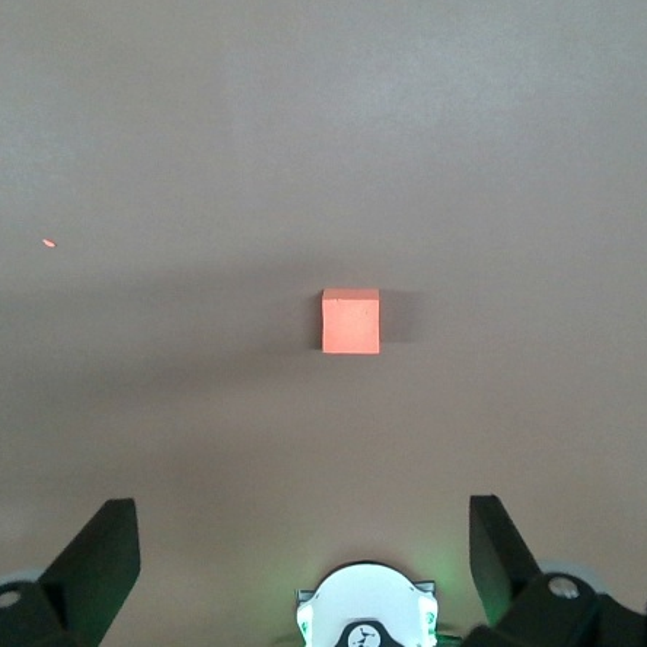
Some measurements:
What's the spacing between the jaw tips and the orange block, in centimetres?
44.4 cm
